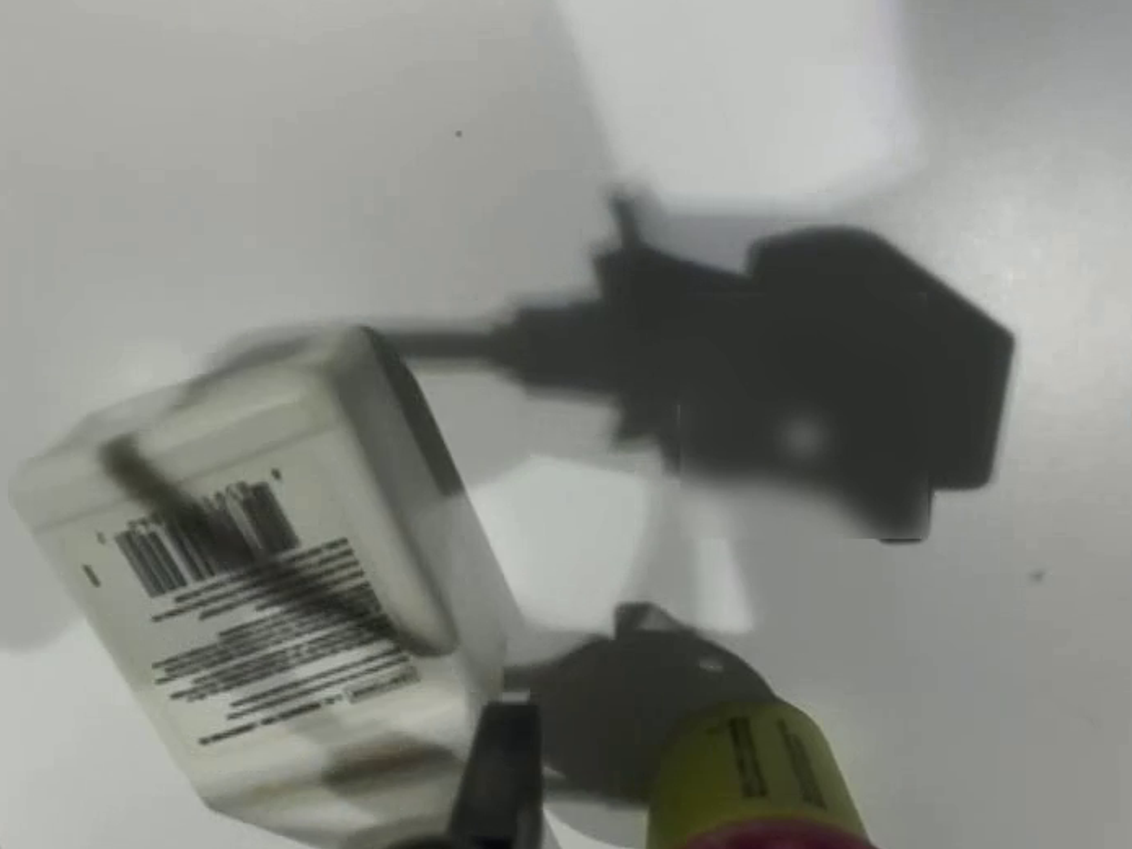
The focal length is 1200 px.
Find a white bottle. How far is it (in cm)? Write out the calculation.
Position in the image: (258, 626)
Edge pixels: (127, 682), (477, 522)
Size in pixels = √((477 − 127)² + (682 − 522)²) = 385 px
True size ≈ 6.7 cm
Depth = focal length × true size / size in pixels = 1200 × 6.7 / 385 = 20.9 cm
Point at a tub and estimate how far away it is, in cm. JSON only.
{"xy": [751, 779], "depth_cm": 21.7}
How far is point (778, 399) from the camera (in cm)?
21.5
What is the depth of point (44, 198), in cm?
19.8
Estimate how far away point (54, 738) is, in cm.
24.6
